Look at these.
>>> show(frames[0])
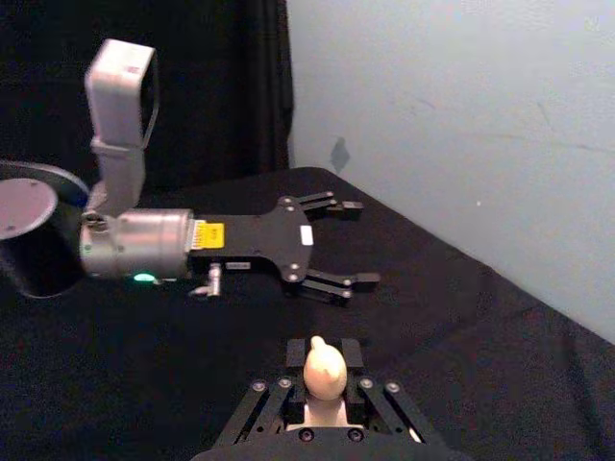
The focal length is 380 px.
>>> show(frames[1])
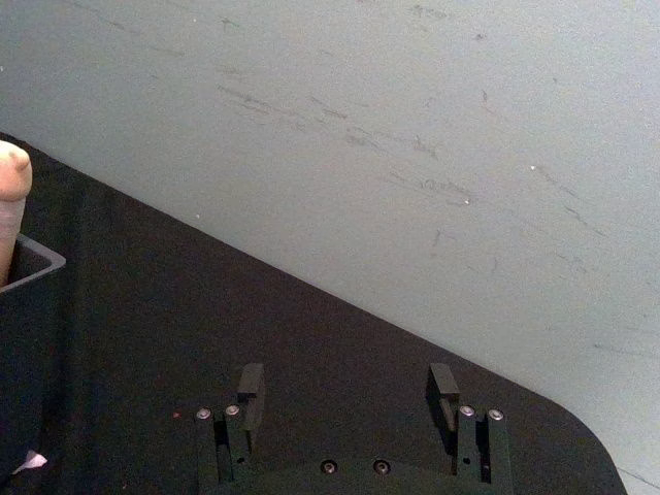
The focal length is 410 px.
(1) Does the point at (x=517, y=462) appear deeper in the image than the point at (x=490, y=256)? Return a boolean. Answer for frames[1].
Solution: False
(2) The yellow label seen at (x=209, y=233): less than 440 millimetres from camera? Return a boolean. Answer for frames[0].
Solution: True
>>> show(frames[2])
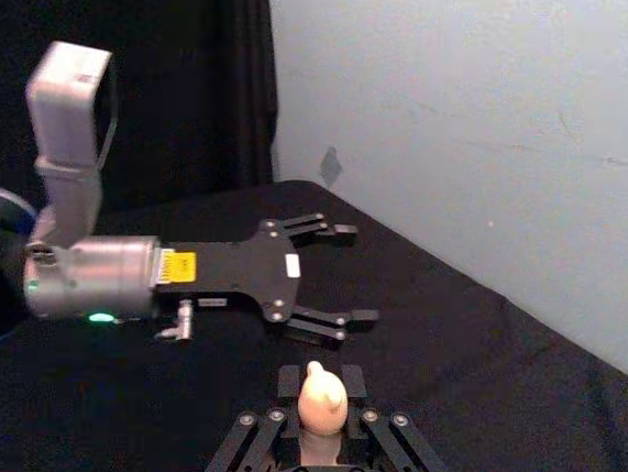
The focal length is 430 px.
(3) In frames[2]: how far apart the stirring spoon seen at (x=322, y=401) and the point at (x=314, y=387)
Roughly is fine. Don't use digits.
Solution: Five millimetres.
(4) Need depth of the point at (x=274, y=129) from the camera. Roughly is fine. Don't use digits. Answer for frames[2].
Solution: Nine hundred seven millimetres.
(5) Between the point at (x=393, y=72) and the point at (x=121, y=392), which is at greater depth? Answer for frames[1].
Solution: The point at (x=393, y=72).
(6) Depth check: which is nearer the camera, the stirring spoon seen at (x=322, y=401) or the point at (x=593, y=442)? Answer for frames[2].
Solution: The stirring spoon seen at (x=322, y=401).
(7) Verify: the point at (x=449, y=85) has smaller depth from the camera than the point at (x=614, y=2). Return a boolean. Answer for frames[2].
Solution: False
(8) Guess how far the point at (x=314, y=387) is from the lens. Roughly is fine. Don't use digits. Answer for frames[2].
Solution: One hundred thirty-eight millimetres.
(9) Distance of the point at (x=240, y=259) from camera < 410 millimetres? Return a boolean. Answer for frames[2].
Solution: True
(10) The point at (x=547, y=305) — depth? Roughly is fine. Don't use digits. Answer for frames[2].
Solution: Four hundred fifty-six millimetres.
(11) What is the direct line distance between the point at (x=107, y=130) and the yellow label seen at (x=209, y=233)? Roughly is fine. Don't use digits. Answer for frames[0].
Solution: One hundred twenty-two millimetres.
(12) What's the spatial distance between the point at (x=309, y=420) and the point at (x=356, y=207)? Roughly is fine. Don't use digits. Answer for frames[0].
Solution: Two hundred twenty millimetres.
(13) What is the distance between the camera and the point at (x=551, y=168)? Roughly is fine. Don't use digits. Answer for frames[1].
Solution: Three hundred fifty-three millimetres.
